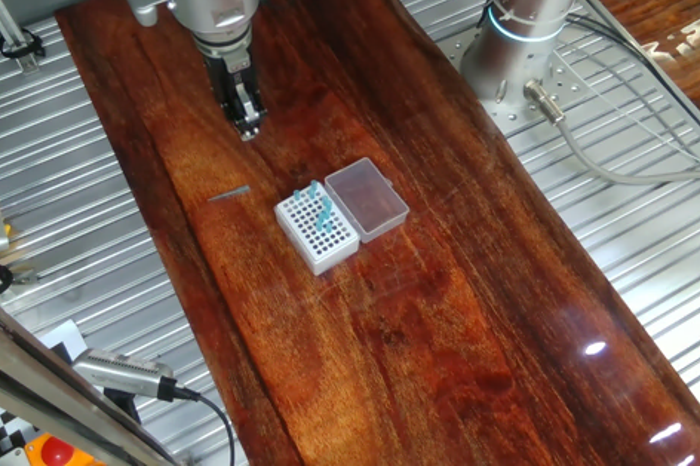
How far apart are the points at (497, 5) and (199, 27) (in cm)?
52.8
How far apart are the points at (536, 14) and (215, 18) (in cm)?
52.7
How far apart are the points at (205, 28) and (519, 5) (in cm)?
51.3
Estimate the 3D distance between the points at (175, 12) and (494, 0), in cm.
54.7
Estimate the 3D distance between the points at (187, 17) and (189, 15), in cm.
0.4
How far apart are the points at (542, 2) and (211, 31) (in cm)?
51.9
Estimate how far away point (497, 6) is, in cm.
107.1
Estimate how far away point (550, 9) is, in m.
1.02
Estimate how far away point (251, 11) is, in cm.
74.9
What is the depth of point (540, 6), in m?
1.01
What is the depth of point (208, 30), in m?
0.74
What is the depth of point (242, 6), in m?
0.73
